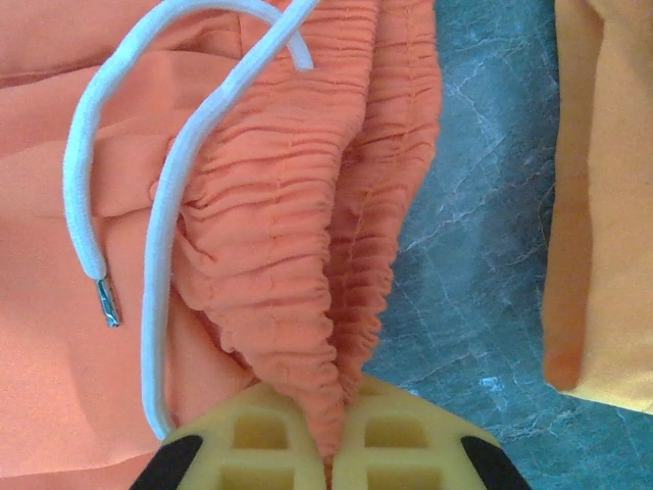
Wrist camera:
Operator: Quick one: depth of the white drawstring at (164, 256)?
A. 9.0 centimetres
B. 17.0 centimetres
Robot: A.
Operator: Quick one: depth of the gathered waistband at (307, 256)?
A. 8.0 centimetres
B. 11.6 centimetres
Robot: A.
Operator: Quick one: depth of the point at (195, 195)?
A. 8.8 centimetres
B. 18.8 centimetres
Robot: A.
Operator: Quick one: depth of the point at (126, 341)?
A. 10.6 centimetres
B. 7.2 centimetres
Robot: A.
